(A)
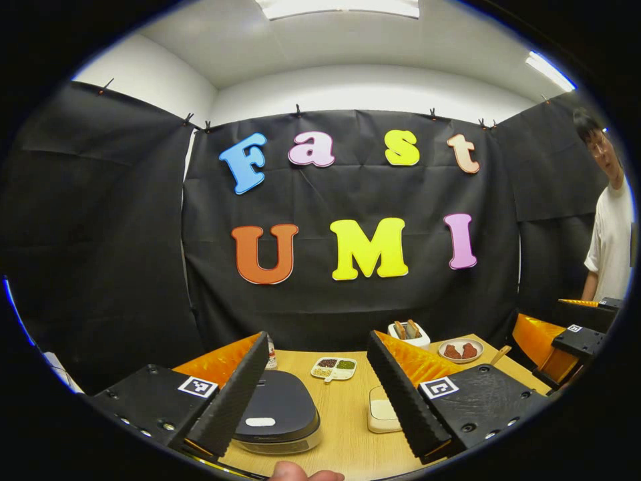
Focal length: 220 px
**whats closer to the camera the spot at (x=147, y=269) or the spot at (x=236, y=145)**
spot at (x=147, y=269)

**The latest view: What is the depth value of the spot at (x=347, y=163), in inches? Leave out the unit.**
36

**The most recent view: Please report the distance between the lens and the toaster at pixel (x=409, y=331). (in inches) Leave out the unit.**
24

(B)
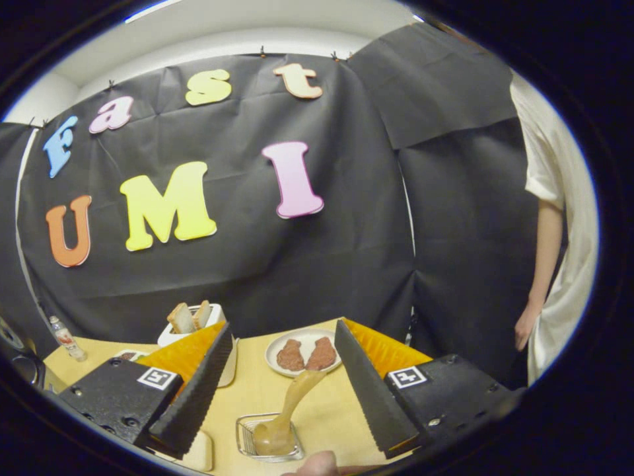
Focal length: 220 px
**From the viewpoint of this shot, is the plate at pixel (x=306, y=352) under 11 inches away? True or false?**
false

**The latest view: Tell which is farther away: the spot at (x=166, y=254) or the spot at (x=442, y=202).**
spot at (x=442, y=202)

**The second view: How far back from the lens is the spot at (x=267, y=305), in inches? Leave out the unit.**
26

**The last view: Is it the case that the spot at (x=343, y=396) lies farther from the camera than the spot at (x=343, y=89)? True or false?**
false

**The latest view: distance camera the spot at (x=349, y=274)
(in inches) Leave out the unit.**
30

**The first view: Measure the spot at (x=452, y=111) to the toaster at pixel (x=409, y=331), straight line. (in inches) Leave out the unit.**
53

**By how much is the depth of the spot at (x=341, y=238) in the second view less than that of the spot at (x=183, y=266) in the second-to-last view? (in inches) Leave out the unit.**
6

